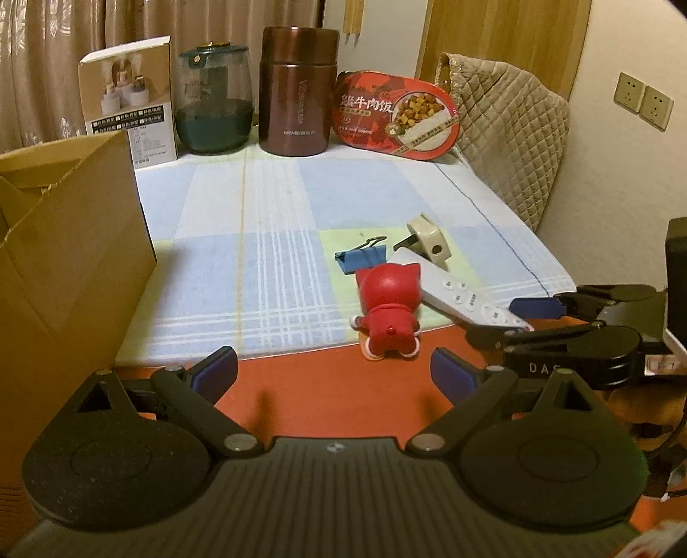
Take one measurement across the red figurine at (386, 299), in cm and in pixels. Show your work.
True size ≈ 6.4 cm
Edges: (386, 263), (386, 352)
Apparent size = 352 - 263 = 89 px
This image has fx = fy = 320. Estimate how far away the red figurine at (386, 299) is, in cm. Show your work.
Distance = focal length * true size / apparent size = 320 * 6.4 / 89 = 23.0 cm
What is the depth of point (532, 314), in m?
0.232
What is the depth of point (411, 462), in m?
0.054
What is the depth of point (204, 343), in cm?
21.2
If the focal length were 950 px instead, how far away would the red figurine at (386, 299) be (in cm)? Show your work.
Distance = focal length * true size / apparent size = 950 * 6.4 / 89 = 68.3 cm
